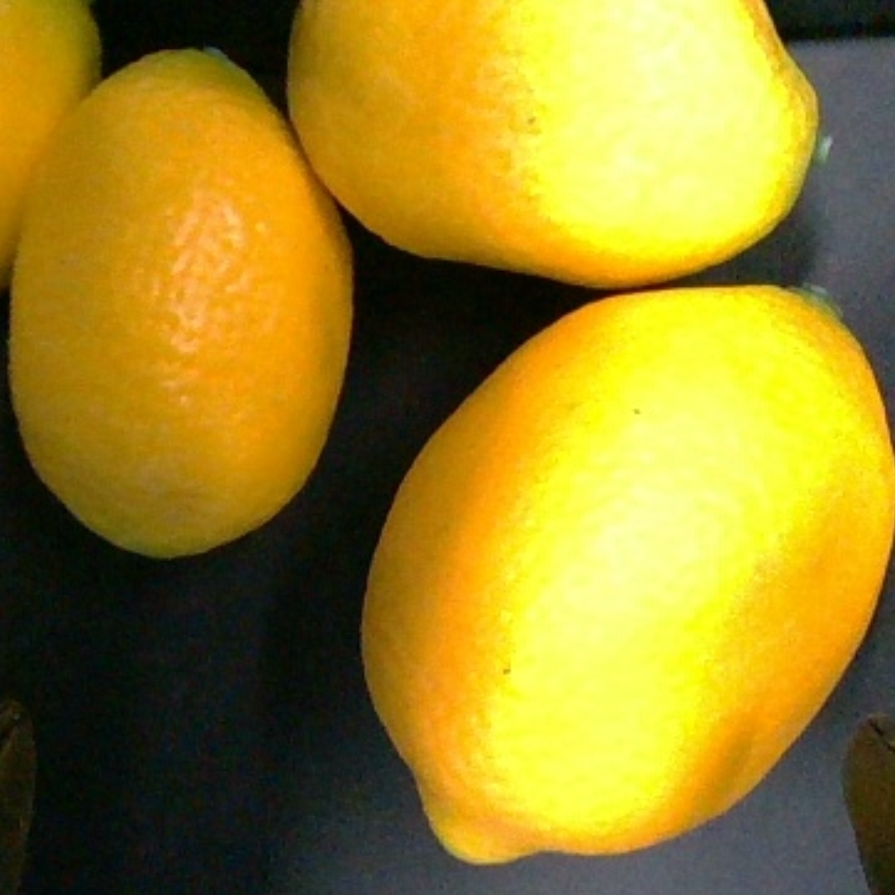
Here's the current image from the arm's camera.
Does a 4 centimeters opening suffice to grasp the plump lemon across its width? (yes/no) no
